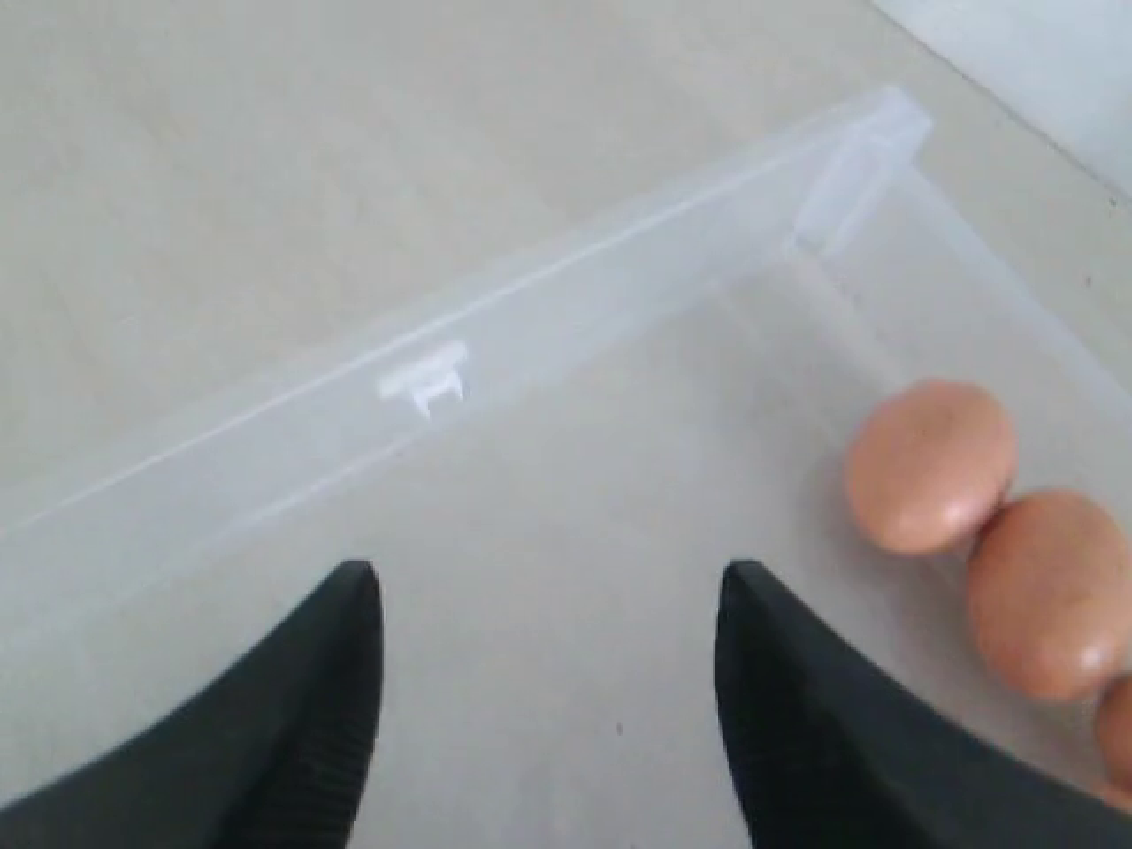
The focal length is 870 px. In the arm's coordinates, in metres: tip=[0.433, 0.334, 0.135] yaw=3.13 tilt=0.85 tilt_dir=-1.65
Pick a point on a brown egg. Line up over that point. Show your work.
Brown egg: pixel (933, 455)
Spot straight below the gripper: (507, 766)
Error right in the picture ≈ 0.116 m
Error up in the picture ≈ 0.081 m
Picture right, in the arm's axes = (cos(yaw), sin(yaw)) = (cos(3.13), sin(3.13)) = (-1.000, 0.012)
Picture up, in the arm's axes = (-sin(yaw), cos(yaw)) = (-0.012, -1.000)
Move = error right × picture right + error up × picture up = 0.116 × (-1.000, 0.012) + 0.081 × (-0.012, -1.000) = (-0.117, -0.080) m
Goal = tip + move = (0.433, 0.334) + (-0.117, -0.080) = (0.316, 0.254) m
Distance to move = √((-0.117)² + (-0.080)²) = 0.142 m
Lined up before moving (within 0.02 m)? 0.142 ≥ 0.02, so no
